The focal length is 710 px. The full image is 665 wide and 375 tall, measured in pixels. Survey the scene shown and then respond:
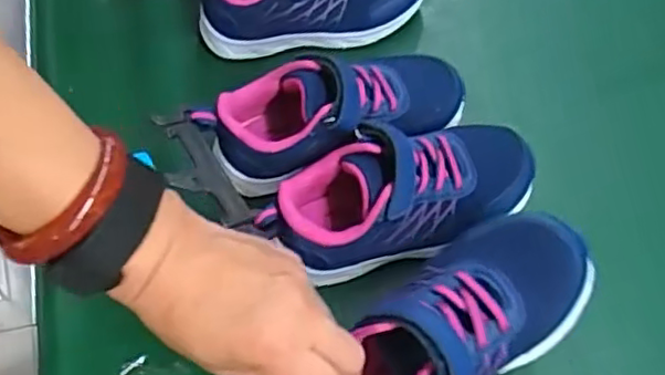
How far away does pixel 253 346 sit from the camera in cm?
30.9

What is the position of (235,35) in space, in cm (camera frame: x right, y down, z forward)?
(-7.1, -11.1, 51.7)

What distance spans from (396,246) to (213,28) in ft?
0.714

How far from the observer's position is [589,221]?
506 millimetres

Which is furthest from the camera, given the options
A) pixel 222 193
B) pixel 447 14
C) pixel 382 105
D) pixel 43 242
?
pixel 447 14

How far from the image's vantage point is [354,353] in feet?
1.117

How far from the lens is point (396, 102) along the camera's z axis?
0.451 meters

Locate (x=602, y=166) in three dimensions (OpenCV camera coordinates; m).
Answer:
(0.191, -0.015, 0.510)

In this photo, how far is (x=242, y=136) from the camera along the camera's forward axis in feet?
1.426

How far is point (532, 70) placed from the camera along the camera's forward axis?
0.536m

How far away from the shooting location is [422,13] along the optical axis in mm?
547

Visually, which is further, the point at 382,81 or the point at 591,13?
the point at 591,13

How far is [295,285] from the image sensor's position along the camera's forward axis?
32.5 centimetres

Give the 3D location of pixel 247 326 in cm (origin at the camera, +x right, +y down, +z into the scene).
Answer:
(-3.7, 6.1, 30.7)

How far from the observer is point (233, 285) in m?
0.319

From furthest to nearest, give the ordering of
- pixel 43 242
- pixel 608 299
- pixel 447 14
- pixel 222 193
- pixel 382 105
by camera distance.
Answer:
pixel 447 14
pixel 608 299
pixel 382 105
pixel 222 193
pixel 43 242

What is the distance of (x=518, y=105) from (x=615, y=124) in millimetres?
69

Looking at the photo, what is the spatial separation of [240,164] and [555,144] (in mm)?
228

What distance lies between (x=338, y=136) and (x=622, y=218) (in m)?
0.220

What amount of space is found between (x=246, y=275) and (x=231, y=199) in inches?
3.59

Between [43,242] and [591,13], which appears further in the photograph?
[591,13]

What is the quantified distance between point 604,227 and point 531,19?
0.557 feet

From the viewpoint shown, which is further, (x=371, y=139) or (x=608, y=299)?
(x=608, y=299)
